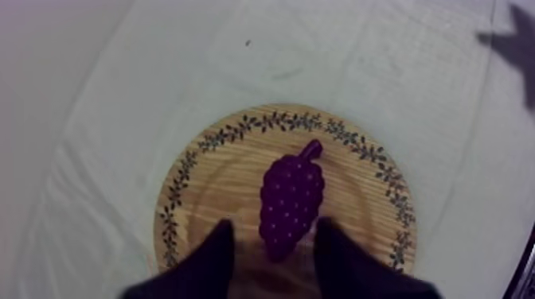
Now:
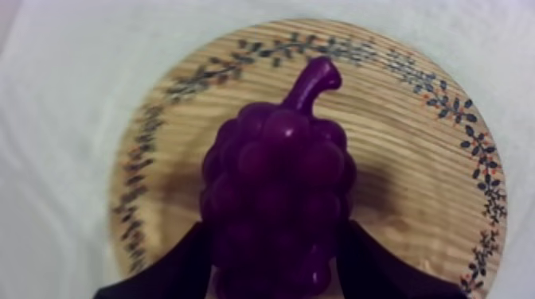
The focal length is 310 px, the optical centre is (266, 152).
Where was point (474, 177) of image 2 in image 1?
[387, 195]
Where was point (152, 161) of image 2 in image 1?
[187, 185]
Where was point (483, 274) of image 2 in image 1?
[402, 263]
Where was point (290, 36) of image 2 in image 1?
[272, 114]
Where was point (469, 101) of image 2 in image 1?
[380, 148]
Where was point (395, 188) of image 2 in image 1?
[334, 203]
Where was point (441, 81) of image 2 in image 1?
[361, 137]
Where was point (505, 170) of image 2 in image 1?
[410, 190]
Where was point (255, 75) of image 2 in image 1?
[251, 136]
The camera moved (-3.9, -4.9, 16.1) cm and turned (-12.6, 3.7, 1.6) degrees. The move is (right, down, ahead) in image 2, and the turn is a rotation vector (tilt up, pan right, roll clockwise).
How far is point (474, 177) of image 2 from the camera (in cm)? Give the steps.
In image 1: (387, 195)
Lens distortion: too large to triangulate
Depth by eye: about 19.8 cm
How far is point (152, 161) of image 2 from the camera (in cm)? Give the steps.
In image 1: (187, 185)
Lens distortion: too large to triangulate
Depth by eye: about 24.7 cm
